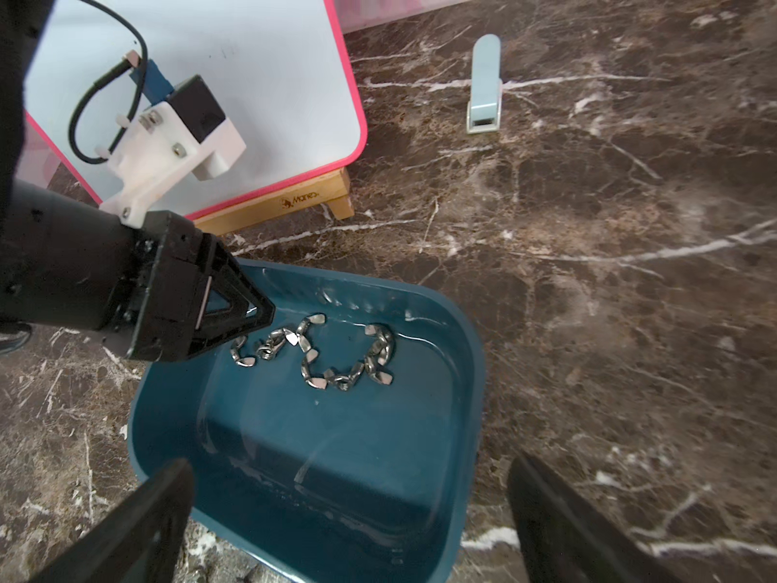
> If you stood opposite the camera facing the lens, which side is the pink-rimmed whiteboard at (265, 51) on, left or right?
right
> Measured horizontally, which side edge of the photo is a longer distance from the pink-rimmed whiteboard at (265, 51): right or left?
right
